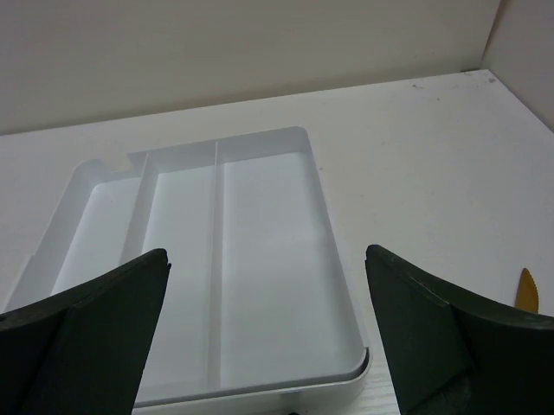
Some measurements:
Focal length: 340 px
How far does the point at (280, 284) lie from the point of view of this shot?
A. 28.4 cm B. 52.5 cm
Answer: A.
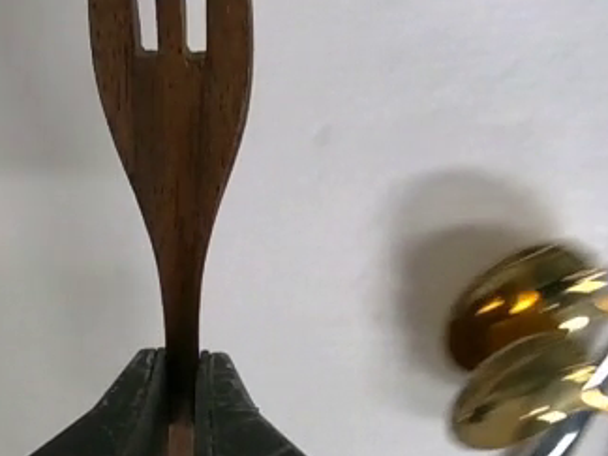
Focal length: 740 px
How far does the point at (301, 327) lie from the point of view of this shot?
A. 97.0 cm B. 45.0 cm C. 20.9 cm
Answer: C.
